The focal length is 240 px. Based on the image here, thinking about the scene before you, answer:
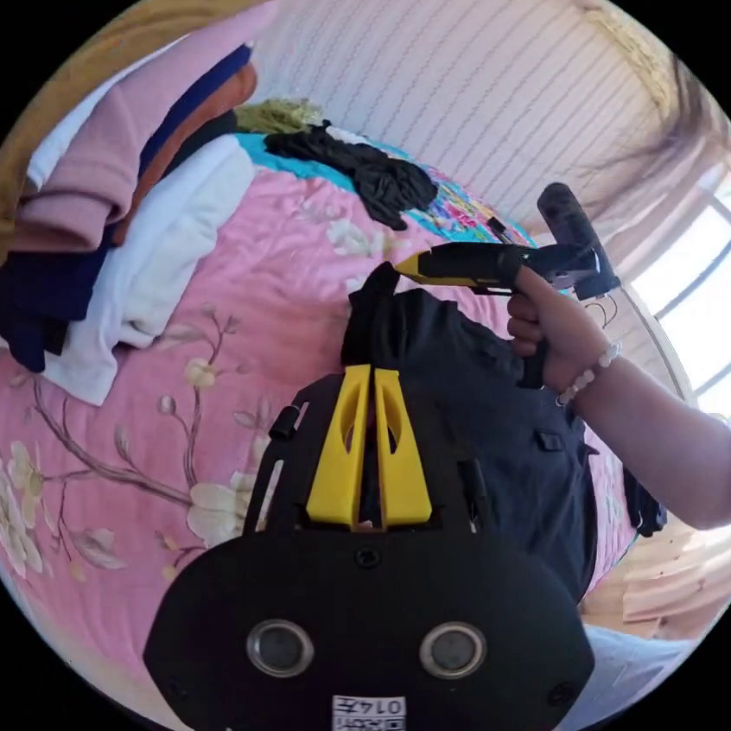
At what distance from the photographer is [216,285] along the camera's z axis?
9.57 inches

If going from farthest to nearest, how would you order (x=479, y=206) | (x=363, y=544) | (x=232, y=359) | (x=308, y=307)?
(x=479, y=206), (x=308, y=307), (x=232, y=359), (x=363, y=544)

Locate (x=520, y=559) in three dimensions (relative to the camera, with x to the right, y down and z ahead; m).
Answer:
(0.038, 0.048, 0.041)

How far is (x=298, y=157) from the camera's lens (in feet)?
1.74

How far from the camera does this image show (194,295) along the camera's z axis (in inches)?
8.95

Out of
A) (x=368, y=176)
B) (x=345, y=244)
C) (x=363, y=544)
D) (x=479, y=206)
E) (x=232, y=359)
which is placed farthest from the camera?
(x=479, y=206)

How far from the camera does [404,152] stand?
4.004 feet

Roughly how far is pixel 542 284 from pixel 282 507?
0.21 meters

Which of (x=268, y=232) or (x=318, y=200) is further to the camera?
(x=318, y=200)

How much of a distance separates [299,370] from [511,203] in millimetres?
2081

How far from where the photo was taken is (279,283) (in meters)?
0.28

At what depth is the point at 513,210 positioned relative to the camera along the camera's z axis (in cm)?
145.3

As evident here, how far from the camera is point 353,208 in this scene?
18.11 inches

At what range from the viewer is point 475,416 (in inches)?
11.78

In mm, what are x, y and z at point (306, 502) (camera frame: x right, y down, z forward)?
(-17, 39, 62)

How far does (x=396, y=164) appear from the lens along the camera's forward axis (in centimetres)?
65.9

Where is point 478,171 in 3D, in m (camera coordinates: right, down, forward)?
(0.777, -1.371, 1.271)

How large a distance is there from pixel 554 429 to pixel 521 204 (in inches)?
75.75

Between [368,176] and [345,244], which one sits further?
[368,176]

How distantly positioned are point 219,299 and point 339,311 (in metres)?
0.15

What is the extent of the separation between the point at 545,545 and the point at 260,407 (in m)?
0.42

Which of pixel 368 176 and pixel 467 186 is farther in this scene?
pixel 467 186

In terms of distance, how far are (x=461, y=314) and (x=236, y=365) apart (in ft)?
1.21
